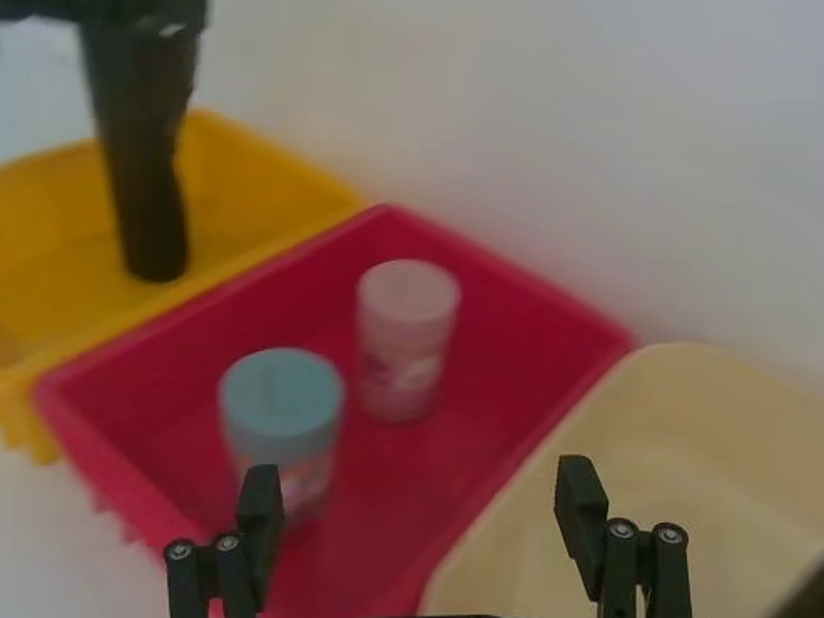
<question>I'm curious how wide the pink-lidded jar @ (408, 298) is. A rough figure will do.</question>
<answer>5 centimetres</answer>
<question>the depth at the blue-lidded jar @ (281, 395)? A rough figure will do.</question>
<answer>29 centimetres</answer>
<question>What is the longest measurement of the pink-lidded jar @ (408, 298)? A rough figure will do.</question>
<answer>9 centimetres</answer>
